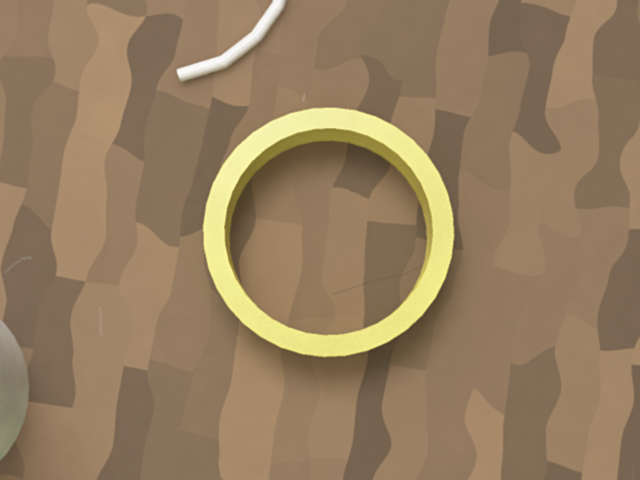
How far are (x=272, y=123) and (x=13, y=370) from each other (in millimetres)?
130

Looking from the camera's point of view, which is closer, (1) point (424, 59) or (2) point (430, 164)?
(2) point (430, 164)

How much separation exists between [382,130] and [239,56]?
0.067 metres

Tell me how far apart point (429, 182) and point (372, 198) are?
3.1cm

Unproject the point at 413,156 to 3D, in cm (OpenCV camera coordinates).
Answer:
(3.4, -3.1, 41.9)

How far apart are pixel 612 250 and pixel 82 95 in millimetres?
214

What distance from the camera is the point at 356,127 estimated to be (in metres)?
0.421

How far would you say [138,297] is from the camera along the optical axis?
1.437 feet

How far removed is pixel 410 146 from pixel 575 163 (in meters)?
0.070

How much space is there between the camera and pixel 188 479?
1.412 feet

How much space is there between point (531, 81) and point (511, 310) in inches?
3.53

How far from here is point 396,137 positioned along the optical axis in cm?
42.0

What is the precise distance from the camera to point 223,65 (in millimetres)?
444

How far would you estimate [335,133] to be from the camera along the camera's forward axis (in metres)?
0.430

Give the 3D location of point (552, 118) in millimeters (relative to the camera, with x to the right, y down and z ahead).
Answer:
(90, -47, 445)

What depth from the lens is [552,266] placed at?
0.439m

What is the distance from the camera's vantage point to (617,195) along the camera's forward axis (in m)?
0.442

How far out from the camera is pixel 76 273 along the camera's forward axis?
439mm

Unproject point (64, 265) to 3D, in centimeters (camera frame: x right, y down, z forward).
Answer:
(-9.8, 1.0, 43.9)
